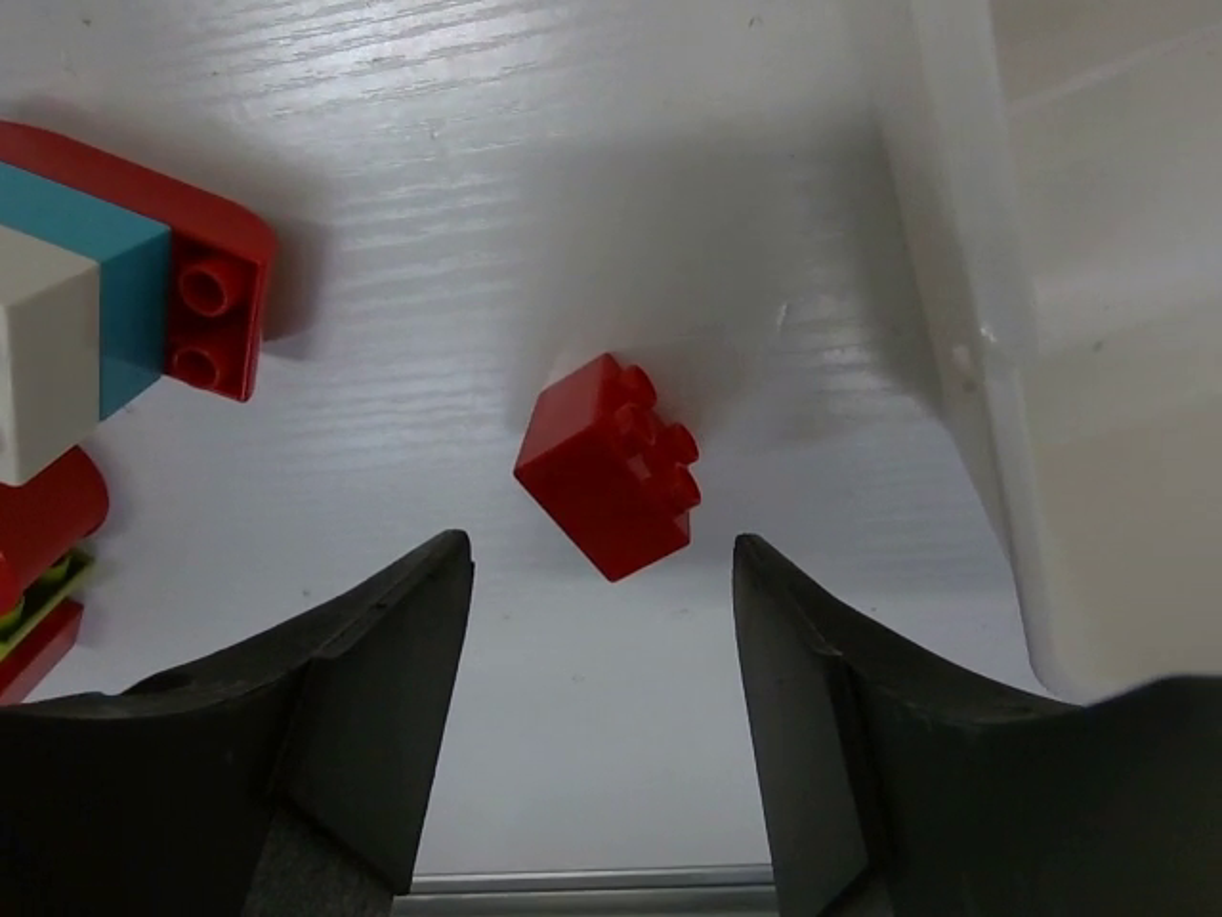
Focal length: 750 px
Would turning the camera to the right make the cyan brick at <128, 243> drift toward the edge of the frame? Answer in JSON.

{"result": "yes"}

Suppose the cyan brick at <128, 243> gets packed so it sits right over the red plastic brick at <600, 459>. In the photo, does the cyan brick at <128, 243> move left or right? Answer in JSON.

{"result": "right"}

